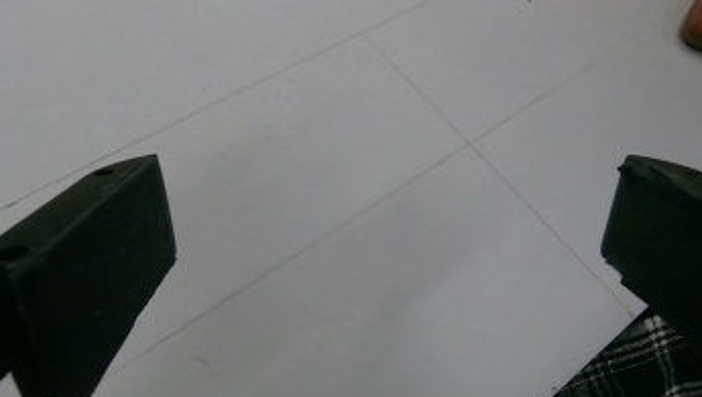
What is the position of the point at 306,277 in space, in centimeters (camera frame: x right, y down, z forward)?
(-1.9, 3.4, 18.9)

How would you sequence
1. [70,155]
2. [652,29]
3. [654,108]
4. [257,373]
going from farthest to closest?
[652,29] → [654,108] → [70,155] → [257,373]

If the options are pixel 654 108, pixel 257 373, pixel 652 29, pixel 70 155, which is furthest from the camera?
pixel 652 29

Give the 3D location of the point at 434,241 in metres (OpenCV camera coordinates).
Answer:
(0.038, 0.019, 0.199)

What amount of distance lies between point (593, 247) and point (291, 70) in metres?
0.18

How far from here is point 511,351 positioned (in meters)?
0.18

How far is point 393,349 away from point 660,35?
9.91 inches

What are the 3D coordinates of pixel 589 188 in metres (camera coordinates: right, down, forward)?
(0.118, -0.005, 0.215)

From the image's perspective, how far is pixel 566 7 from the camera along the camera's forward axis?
27.5 cm

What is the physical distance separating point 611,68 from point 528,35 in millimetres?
51

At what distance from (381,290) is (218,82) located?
0.455 feet

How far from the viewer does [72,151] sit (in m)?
0.21

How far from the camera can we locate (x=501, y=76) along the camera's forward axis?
0.808ft

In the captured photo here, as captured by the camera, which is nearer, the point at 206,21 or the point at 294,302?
the point at 294,302

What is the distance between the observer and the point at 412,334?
0.18m

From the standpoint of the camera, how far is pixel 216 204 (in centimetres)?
20.3

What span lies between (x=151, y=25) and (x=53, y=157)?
9.3 cm

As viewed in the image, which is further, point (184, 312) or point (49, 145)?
point (49, 145)

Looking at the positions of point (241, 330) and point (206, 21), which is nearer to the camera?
point (241, 330)

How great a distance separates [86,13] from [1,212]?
12.6 cm

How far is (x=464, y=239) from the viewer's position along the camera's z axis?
200mm

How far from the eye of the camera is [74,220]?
65 mm

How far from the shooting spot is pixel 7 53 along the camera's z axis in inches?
9.40
